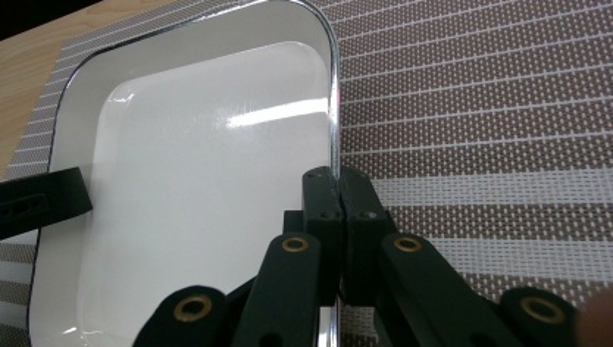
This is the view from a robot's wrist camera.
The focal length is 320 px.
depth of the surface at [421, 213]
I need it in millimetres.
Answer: Approximately 115 millimetres.
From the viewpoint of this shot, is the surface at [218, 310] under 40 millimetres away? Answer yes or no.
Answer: No.
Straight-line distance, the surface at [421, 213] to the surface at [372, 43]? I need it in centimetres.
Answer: Approximately 8.5 centimetres.
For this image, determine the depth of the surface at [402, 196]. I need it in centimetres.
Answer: Approximately 12.0 centimetres.
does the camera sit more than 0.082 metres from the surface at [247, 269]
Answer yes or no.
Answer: Yes.
